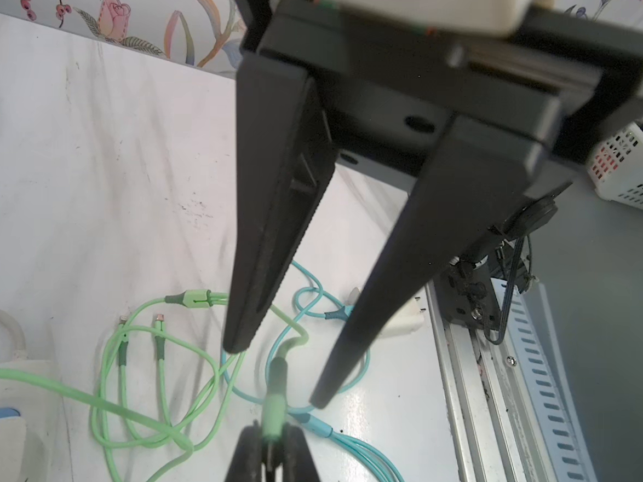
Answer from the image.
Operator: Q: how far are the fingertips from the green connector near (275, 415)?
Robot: 0.8 cm
